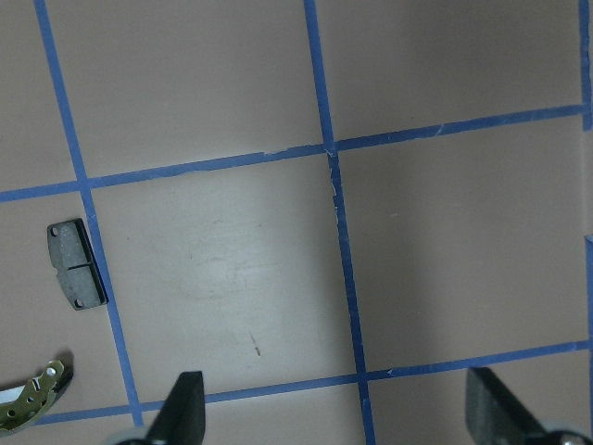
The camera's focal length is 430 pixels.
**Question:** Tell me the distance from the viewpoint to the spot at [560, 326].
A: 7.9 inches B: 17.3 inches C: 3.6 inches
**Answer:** B: 17.3 inches

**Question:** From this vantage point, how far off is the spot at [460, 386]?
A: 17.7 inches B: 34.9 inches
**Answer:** A: 17.7 inches

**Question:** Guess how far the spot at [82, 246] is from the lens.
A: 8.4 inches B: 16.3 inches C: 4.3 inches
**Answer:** B: 16.3 inches

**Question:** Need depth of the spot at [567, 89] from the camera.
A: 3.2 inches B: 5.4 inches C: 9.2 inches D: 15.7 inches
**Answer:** D: 15.7 inches

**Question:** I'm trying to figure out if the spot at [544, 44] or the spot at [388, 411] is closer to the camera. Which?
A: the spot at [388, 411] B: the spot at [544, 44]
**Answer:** B: the spot at [544, 44]

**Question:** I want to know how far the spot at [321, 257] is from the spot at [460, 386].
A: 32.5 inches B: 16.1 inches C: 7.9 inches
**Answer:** C: 7.9 inches

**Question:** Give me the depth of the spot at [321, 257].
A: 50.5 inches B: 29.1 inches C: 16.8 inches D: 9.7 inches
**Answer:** C: 16.8 inches

